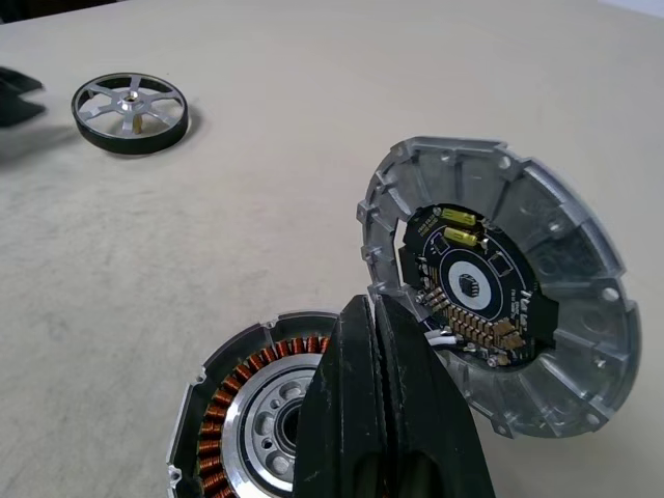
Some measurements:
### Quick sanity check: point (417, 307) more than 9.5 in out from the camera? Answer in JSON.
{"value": false}

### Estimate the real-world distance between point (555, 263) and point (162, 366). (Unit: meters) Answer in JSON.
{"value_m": 0.164}

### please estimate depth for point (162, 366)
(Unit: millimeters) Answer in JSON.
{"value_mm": 184}

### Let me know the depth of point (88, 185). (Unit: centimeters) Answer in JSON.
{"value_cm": 28.0}

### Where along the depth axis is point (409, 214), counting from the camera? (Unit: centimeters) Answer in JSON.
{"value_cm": 12.8}

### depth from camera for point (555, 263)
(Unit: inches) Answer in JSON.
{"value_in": 3.7}

